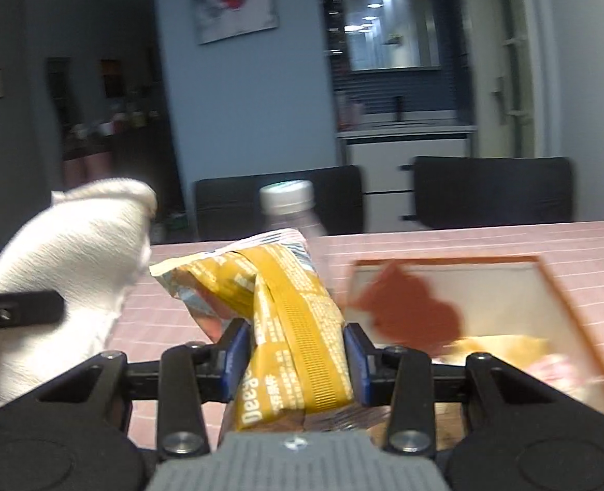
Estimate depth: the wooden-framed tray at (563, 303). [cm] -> Its depth is about 30.5 centimetres.
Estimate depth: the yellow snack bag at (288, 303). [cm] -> Its depth is about 13.9 centimetres.
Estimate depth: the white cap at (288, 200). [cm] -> Its depth is about 30.8 centimetres.
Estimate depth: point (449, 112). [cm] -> Its depth is about 242.6 centimetres.
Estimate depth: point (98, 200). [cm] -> Its depth is about 19.8 centimetres.
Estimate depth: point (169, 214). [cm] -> Its depth is about 358.3 centimetres.
